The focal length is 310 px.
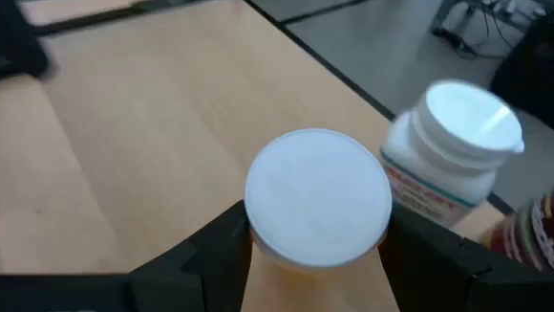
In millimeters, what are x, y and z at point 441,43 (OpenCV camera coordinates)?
(1169, -797, 2160)

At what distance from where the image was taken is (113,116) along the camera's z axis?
8.09 inches

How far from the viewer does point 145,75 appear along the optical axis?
0.764 ft

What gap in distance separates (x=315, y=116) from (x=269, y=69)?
0.197 feet

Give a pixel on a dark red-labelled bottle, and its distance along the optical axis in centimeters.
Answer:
(548, 227), 11.4 centimeters

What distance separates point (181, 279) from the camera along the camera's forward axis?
0.179 ft

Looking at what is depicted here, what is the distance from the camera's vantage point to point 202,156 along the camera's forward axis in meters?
0.195

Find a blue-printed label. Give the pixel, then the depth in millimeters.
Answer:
(422,194), 141 millimeters

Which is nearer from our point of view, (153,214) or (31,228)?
(153,214)

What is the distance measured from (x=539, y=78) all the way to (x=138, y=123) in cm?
216.6

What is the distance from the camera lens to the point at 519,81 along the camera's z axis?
1753 millimetres

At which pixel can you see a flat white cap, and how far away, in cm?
(316, 199), 9.6 cm

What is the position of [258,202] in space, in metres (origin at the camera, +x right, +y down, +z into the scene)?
(-0.006, 0.014, 0.095)

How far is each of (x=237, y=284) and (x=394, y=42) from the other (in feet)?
7.599

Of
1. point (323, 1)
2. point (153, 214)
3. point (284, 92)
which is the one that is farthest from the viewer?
point (323, 1)

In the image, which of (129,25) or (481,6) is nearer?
(129,25)

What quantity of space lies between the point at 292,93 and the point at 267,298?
0.492ft

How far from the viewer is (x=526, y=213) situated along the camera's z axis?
0.422ft

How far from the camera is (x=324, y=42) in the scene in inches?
78.87

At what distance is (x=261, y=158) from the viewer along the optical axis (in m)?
0.103
